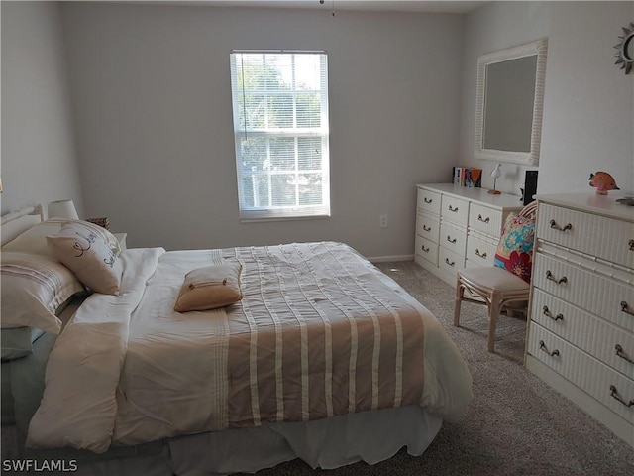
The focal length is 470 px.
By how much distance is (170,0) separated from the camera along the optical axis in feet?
12.5

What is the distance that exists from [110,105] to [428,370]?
3.48m

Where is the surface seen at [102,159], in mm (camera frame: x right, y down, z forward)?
(-1866, -685, 4086)

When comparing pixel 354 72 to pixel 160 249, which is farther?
pixel 354 72

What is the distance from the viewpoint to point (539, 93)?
3.43 metres

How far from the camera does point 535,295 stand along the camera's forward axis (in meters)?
2.53

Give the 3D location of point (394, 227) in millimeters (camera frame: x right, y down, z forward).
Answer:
(785, -105, 4742)

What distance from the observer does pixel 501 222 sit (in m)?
3.30

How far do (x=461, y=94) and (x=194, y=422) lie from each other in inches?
156

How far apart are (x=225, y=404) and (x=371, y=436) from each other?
25.4 inches

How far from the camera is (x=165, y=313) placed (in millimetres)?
2000

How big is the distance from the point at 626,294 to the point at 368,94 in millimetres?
3026

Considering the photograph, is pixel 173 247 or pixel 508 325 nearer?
pixel 508 325

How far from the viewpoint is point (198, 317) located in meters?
1.95

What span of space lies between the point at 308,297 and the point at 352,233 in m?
2.54

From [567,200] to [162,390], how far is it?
1.99 m

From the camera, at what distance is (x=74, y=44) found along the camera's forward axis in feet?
12.6

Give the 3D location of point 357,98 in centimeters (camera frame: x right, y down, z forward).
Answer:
(38, -130, 439)

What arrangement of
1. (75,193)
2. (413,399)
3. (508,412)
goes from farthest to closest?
1. (75,193)
2. (508,412)
3. (413,399)

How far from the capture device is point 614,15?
2480 mm

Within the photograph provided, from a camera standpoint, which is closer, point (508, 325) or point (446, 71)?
point (508, 325)

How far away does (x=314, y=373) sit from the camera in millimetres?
1820

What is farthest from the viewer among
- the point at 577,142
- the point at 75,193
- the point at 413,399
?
the point at 75,193
